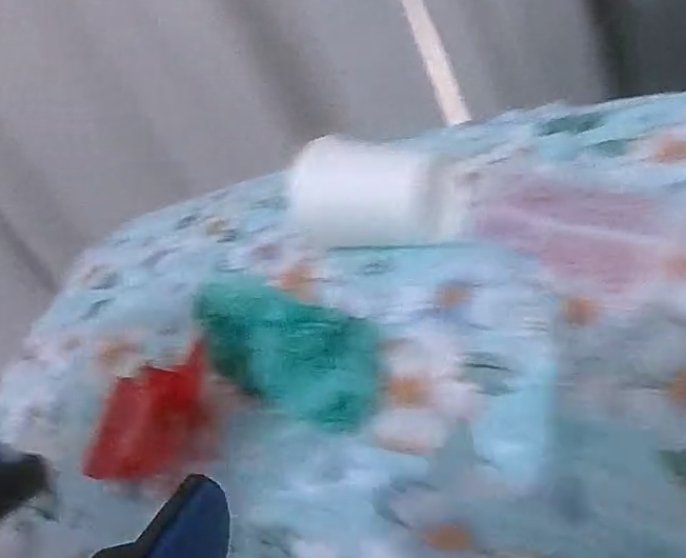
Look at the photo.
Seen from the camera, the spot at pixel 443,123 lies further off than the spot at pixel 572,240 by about 33 in.
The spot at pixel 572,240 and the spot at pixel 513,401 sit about 4 in from each other.
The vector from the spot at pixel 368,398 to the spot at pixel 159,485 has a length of 5 in.
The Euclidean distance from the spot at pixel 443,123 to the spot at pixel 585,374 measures 37 in.
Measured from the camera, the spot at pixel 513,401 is 11 in away.
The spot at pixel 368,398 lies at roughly 12 in from the camera.
